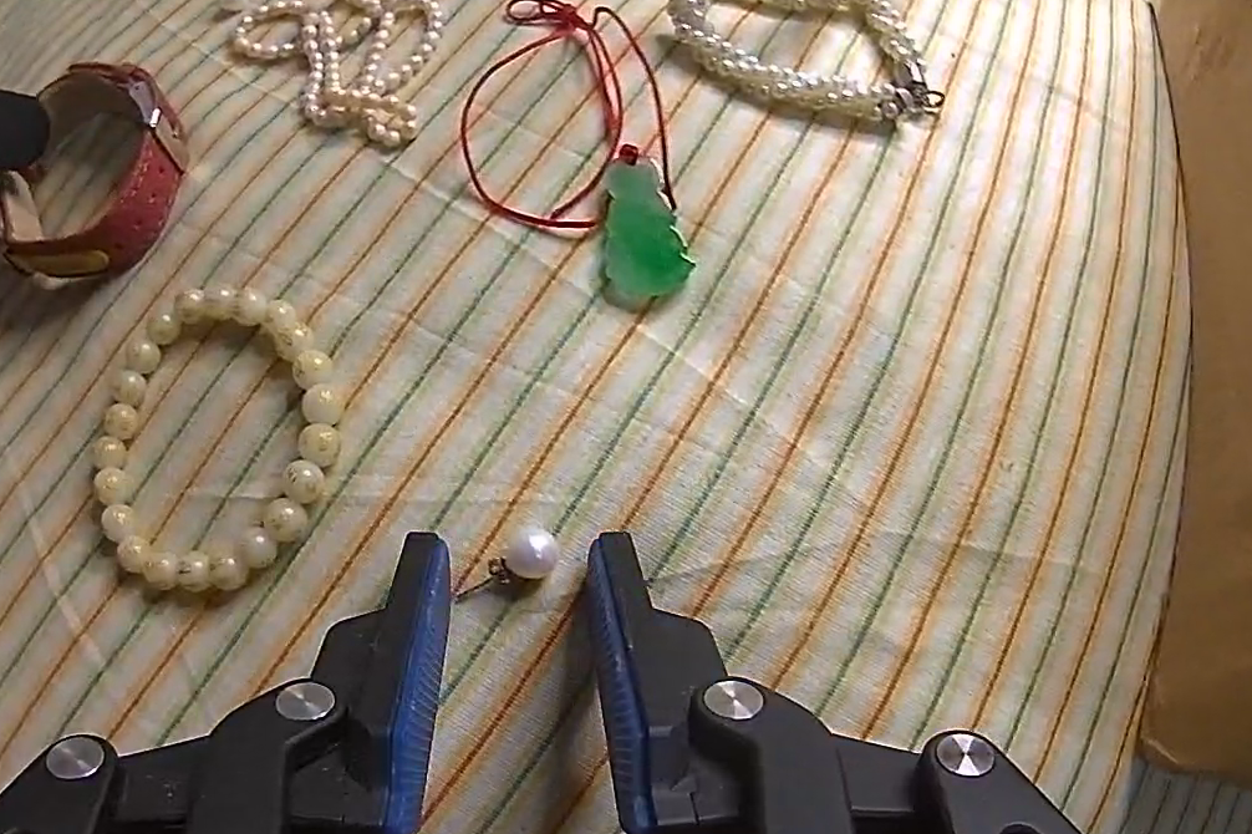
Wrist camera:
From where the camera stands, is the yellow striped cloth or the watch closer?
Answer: the yellow striped cloth
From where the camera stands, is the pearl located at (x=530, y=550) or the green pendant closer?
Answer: the pearl
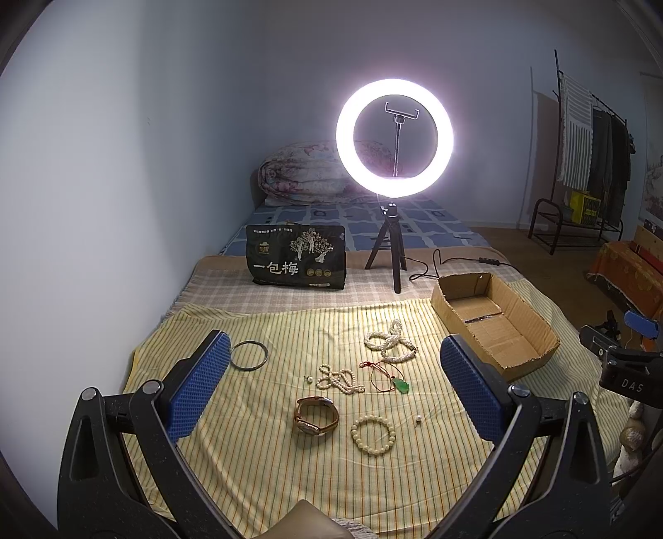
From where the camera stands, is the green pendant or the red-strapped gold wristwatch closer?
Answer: the red-strapped gold wristwatch
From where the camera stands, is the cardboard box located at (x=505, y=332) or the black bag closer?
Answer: the cardboard box
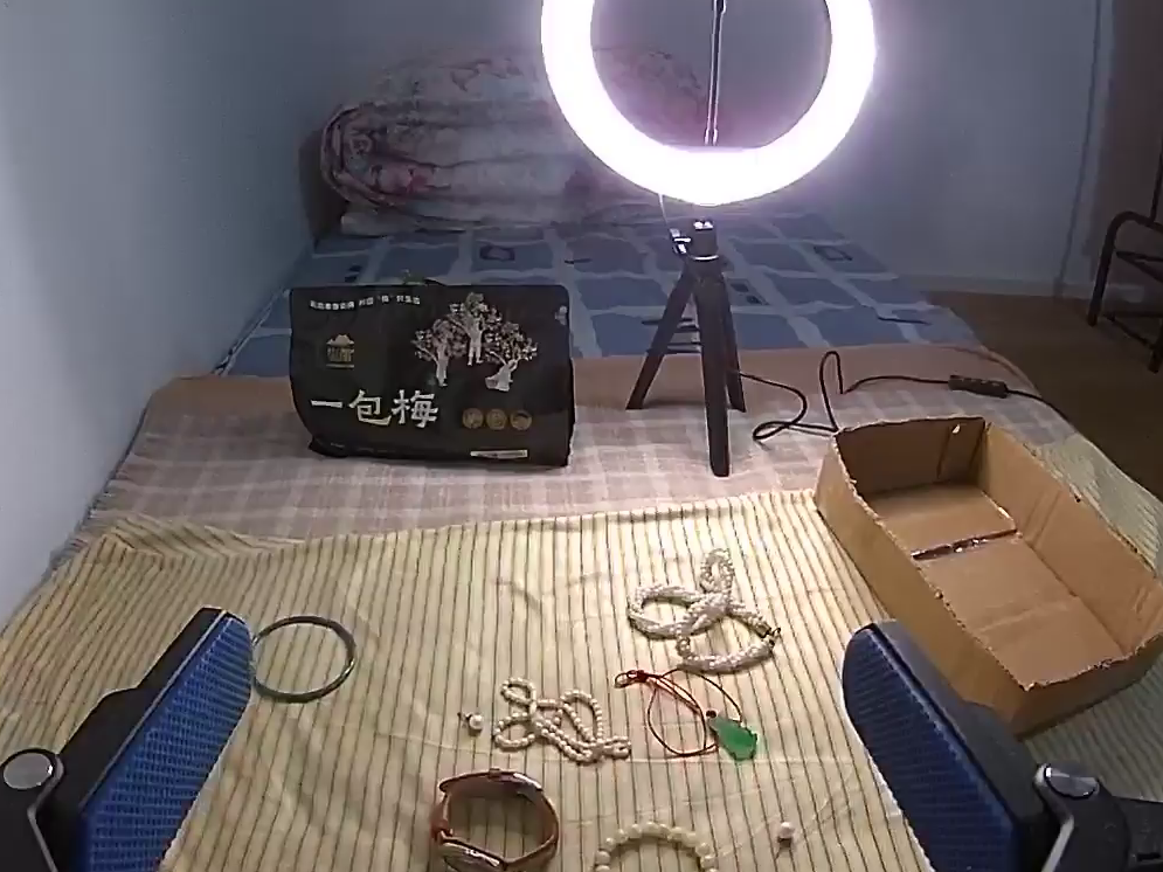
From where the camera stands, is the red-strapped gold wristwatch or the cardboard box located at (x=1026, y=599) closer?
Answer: the red-strapped gold wristwatch
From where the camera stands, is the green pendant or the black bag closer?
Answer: the green pendant
